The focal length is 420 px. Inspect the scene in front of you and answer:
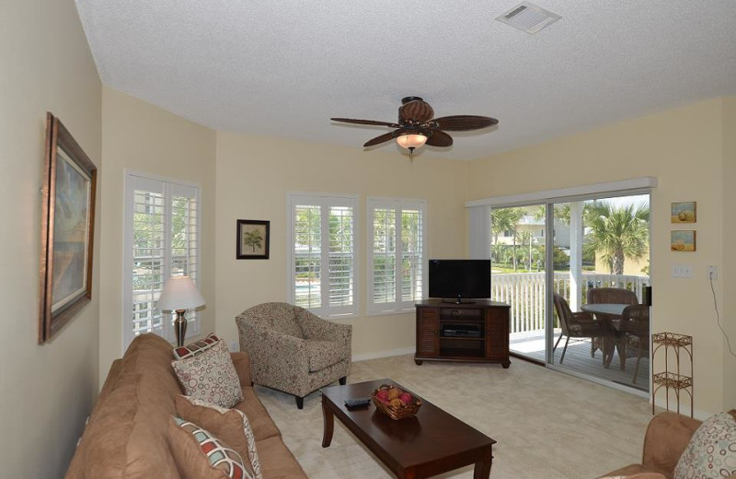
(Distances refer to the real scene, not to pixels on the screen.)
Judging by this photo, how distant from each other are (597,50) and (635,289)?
2.71 meters

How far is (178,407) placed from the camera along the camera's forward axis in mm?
1947

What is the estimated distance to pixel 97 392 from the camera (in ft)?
10.7

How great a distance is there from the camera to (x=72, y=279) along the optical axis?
2203 mm

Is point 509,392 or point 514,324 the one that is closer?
point 509,392

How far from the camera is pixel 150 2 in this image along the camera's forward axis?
7.43ft

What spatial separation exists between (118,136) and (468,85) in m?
3.00

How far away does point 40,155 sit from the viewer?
5.44ft

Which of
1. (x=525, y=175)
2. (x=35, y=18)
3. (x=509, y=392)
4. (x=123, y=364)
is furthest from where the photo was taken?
(x=525, y=175)

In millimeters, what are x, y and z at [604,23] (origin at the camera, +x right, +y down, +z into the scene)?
(1402, -1277, 2465)

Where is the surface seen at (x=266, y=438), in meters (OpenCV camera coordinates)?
(-0.59, 1.15, 2.41)

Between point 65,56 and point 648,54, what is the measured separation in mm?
3561

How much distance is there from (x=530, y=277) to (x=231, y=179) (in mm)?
4052

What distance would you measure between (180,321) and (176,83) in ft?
6.54

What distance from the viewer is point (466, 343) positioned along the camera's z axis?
5.48 meters

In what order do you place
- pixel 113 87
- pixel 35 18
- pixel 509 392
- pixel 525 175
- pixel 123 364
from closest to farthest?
pixel 35 18
pixel 123 364
pixel 113 87
pixel 509 392
pixel 525 175

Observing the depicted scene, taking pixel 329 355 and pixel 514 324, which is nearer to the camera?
pixel 329 355

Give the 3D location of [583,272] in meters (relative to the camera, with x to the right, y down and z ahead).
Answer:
(2.52, 0.38, 4.87)

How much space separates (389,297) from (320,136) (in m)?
2.36

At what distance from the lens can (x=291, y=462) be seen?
2107mm

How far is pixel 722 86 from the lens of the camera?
3424 millimetres

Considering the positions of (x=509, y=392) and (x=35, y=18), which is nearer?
(x=35, y=18)

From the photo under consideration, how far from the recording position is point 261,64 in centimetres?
305
